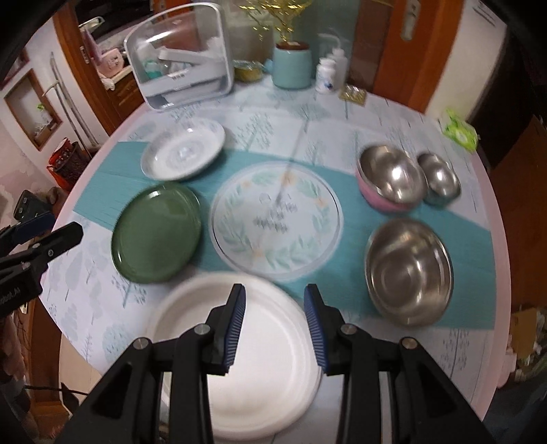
| the large white plate seen at <246, 355> depth (from camera) | 22.6 centimeters. |
| front-most of the big steel bowl seen at <408, 269>, the white patterned plate seen at <182, 153> | The big steel bowl. |
| nearest pick (the green plate seen at <156, 232>, the teal canister seen at <292, 65>) | The green plate. |
| camera-to-small steel bowl seen at <439, 178> distance | 29.8 centimeters. |
| the round floral placemat seen at <275, 218> distance from lens | 30.7 centimeters. |
